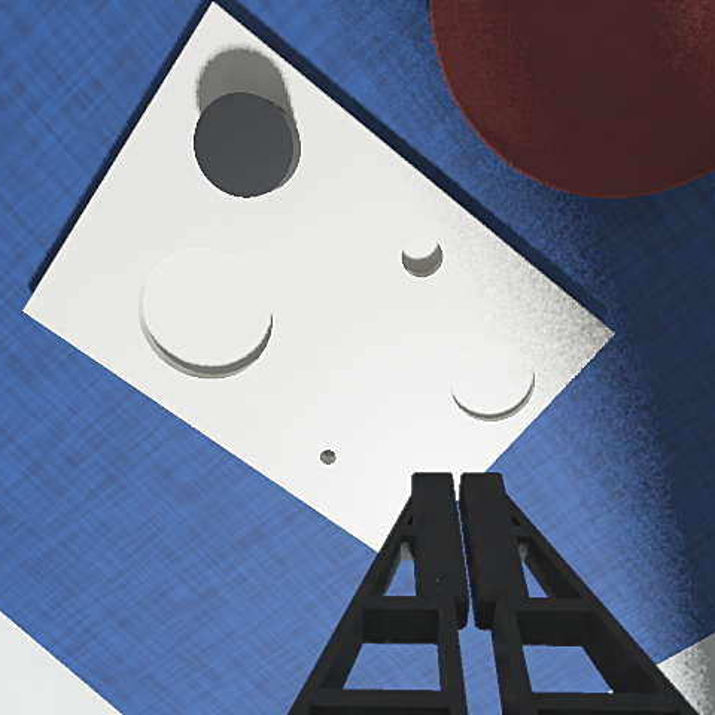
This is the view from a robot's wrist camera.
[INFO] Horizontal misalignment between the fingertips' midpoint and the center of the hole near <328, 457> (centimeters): 7.6
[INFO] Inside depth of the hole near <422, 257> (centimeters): 0.8
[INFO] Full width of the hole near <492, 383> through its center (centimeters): 3.3
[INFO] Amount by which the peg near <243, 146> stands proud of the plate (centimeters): 2.2
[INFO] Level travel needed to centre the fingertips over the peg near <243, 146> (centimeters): 7.9
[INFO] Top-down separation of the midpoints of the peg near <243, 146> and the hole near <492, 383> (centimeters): 12.6
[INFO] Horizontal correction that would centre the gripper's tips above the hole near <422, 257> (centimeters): 1.6
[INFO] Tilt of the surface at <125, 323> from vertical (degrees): 90
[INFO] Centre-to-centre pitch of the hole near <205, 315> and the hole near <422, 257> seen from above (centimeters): 8.6
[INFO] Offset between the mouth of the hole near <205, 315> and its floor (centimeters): 0.6
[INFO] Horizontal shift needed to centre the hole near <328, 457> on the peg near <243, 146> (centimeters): 12.5
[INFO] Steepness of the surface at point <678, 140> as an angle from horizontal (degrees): 42
